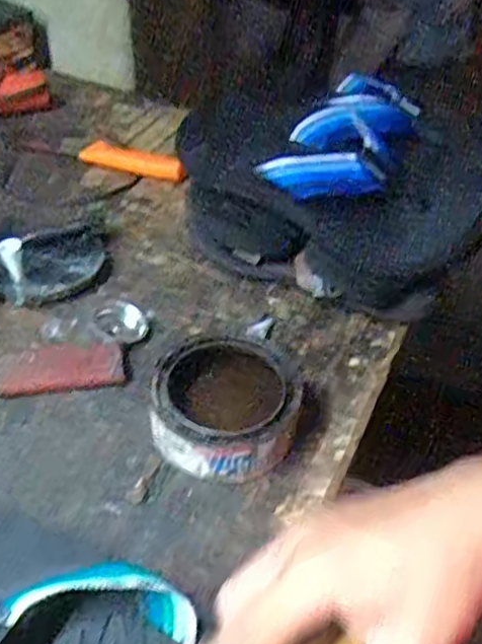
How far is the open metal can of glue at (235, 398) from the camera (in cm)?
48.8
